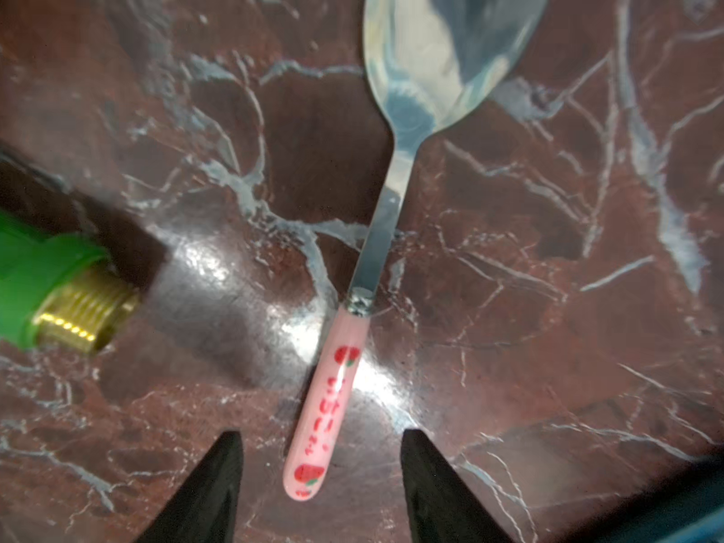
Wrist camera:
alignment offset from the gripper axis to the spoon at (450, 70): right by 1 inch / up by 4 inches
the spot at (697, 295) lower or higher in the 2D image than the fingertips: higher
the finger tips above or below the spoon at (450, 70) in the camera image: below
